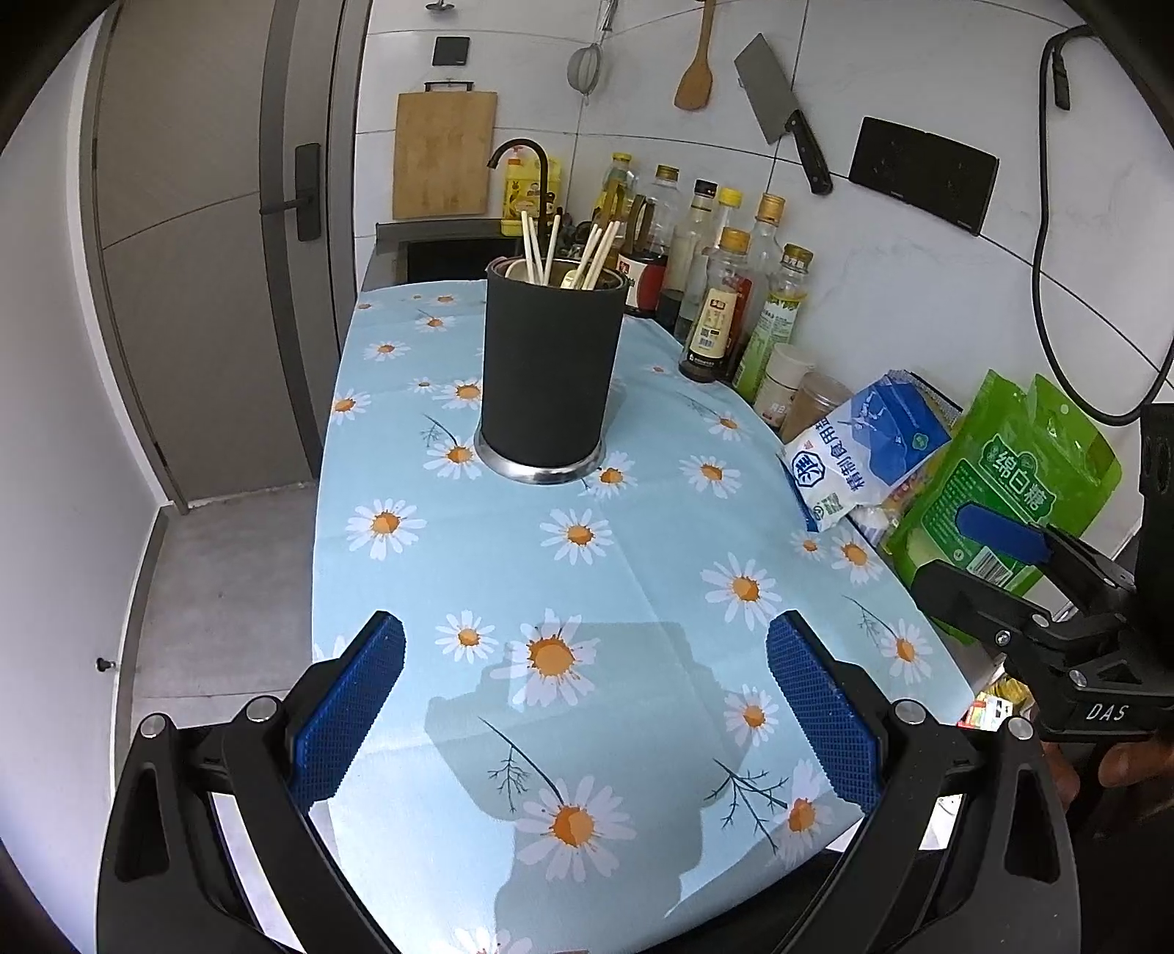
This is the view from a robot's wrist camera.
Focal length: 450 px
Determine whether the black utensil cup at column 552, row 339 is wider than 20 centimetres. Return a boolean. False
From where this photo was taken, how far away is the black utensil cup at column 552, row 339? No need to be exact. Somewhere near 30 centimetres.
